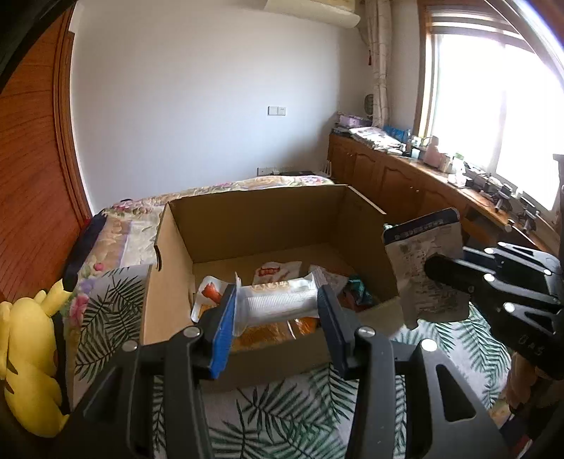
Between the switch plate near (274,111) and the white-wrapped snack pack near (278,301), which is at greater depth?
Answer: the switch plate
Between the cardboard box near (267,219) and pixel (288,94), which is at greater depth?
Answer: pixel (288,94)
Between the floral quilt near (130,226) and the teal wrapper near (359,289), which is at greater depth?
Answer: the floral quilt
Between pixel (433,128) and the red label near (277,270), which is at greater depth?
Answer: pixel (433,128)
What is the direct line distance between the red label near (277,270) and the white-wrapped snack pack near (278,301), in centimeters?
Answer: 22.1 centimeters
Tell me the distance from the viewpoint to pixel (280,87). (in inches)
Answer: 64.0 inches
